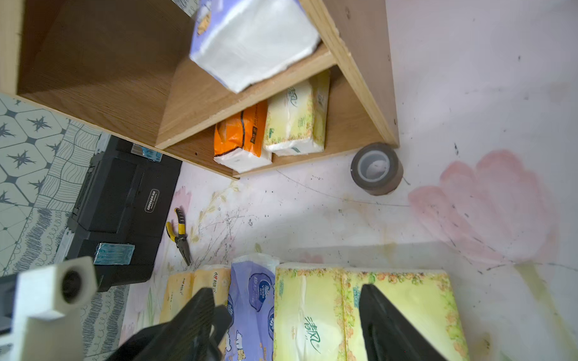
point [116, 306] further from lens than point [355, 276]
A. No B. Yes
B.
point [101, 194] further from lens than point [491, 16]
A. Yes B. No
A.
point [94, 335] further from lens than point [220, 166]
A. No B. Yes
B.
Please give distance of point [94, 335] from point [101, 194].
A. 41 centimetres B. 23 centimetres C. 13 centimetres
A.
